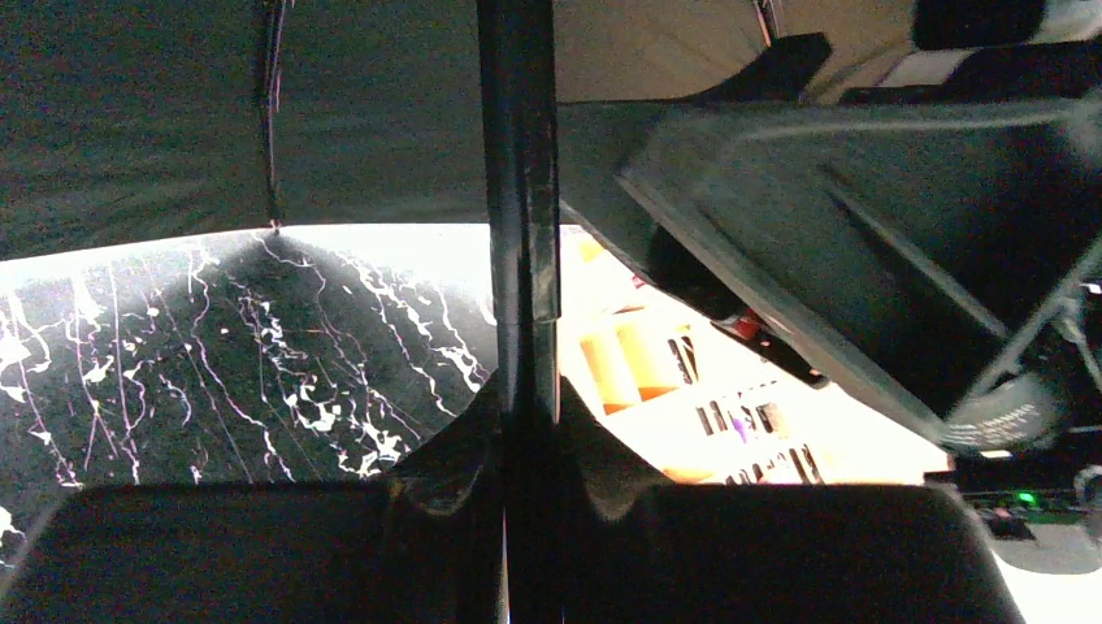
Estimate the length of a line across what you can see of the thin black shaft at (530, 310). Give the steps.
True span ≈ 1.0 cm
Edge pixels: (495, 312), (558, 309)
Apparent span = √((558 - 495)² + (312 - 309)²) = 63 px
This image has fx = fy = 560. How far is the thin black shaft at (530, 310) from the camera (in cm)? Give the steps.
Depth = focal length · true span / apparent span = 560 · 1.0 / 63 = 8.9 cm
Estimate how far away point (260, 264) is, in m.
0.46
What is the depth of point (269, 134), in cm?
40.1
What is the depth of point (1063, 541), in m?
0.21
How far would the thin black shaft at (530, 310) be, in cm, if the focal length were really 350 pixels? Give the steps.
Depth = focal length · true span / apparent span = 350 · 1.0 / 63 = 5.6 cm
